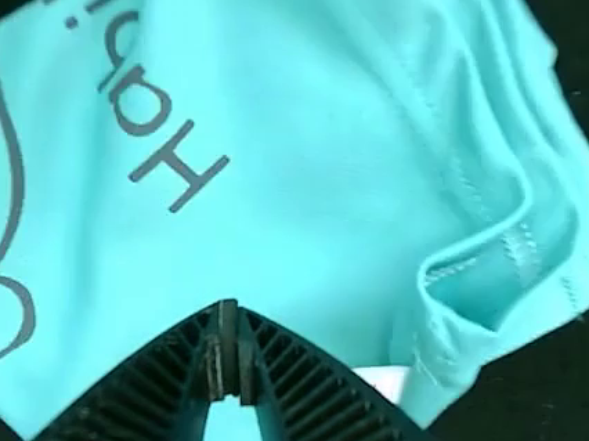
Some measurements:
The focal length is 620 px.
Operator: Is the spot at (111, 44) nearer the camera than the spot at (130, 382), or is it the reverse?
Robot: The spot at (130, 382)
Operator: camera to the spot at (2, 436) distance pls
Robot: ~21.7 centimeters
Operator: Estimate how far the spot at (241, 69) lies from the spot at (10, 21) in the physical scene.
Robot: ~6.5 centimeters
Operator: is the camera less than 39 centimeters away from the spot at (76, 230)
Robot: Yes
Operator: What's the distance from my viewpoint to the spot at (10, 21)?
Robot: ~17.6 centimeters
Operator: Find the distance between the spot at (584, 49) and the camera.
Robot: ~17.8 centimeters
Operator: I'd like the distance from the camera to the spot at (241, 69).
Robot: ~17.6 centimeters
